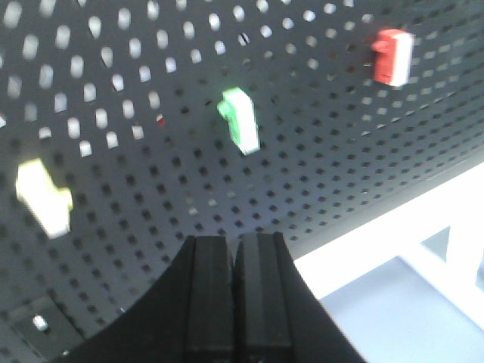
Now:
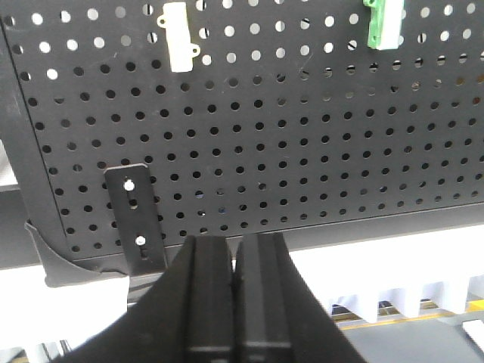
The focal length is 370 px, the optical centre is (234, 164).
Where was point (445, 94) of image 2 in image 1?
[307, 153]
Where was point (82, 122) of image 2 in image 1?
out of view
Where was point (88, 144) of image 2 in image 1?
out of view
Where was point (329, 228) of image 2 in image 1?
hidden
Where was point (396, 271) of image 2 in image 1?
hidden
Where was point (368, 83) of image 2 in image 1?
[240, 166]
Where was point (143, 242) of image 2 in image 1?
hidden
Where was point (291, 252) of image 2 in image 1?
hidden
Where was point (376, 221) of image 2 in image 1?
hidden
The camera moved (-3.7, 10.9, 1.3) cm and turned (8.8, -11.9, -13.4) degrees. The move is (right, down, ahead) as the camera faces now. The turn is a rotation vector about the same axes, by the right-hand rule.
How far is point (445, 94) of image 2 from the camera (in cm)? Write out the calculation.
Same point in image 1: (307, 153)
Lens distortion: small
With the camera's turn undone = (307, 153) rotated by (-8.8, 11.9, 13.4) degrees = (386, 239)
Parallax in y = 239 - 94 = 145 px
Pixels from centre = 239 - 164 = 75 px
Depth = (focal length * move down - pixels from centre * move ahead) / parallax = (370 * 10.9 - 75 * 1.3) / 145 = (4033 - 97.5) / 145 = 3935.5 / 145 = 27.1 cm
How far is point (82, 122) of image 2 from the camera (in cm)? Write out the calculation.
Same point in image 1: out of view, so can't triangulate
Depth by eye ≈ 24.2 cm
